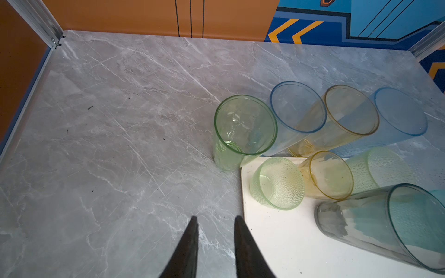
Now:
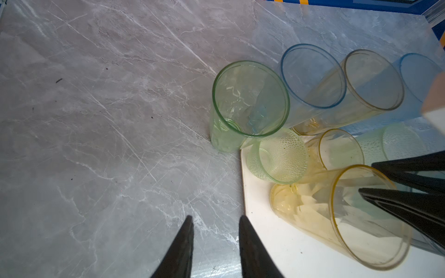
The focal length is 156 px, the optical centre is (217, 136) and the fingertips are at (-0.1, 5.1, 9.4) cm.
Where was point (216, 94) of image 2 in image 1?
[217, 120]
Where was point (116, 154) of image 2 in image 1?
[131, 170]
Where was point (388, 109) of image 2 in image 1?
[365, 134]
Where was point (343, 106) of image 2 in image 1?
[327, 131]
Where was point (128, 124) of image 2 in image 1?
[143, 144]
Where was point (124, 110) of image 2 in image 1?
[140, 132]
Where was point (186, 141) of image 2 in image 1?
[192, 160]
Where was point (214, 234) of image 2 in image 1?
[216, 249]
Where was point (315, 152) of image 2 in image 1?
[307, 171]
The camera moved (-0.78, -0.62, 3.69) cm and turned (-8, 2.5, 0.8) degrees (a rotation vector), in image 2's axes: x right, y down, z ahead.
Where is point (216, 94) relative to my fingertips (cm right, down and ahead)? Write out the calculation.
Match in image 1: (217, 120)
Lens distortion: small
With the camera's turn undone = (217, 120) rotated by (8, -2.5, -0.8) degrees = (210, 98)
Shift in x = 210 - 216 = -6 px, too small to triangulate
Estimated depth ≈ 15.9 cm
Right of the camera ≈ -0.1 cm
Down from the camera ≈ -4.0 cm
From the fingertips = (right, down, depth) - fingertips = (-0.1, -4.0, 15.9) - (-0.1, 5.1, 9.4) = (0.0, -9.1, 6.5) cm
If I closed now, would that point be between the fingertips? no
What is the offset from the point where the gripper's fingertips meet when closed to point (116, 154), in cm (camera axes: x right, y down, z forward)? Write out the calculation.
Match in image 1: (131, 170)
Lens distortion: small
With the camera's turn undone = (131, 170) rotated by (8, -2.5, -0.8) degrees = (124, 150)
Shift in x = 124 - 116 = 8 px, too small to triangulate
Estimated depth ≈ 25.9 cm
Right of the camera ≈ -16.7 cm
Down from the camera ≈ 2.8 cm
From the fingertips = (right, down, depth) - fingertips = (-16.7, 2.8, 25.9) - (-0.1, 5.1, 9.4) = (-16.6, -2.3, 16.5) cm
If I closed now, would that point be between the fingertips? no
